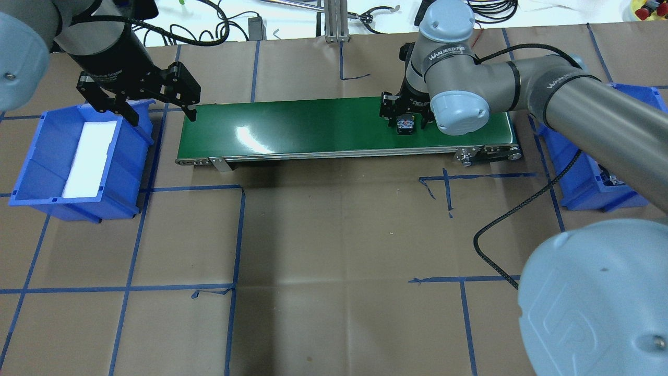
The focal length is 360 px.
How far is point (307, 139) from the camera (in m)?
0.86
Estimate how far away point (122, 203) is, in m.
0.82
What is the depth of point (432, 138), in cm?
83.9
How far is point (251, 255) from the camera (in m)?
0.82
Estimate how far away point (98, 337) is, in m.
0.77
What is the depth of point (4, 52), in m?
0.26
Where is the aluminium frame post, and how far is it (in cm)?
(335, 11), 97.5 cm
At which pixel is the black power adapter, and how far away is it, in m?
(257, 27), 1.212 m
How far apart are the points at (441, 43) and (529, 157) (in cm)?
48.5
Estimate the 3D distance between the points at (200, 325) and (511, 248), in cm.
68.9
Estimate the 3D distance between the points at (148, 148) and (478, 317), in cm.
88.3
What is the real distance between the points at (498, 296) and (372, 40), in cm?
75.5
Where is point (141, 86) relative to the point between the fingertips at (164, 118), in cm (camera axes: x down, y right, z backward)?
-2.5, 1.2, 9.0
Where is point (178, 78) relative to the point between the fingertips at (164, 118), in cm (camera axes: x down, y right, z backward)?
-3.4, 6.3, 9.6
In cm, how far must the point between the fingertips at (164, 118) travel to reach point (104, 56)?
16.1
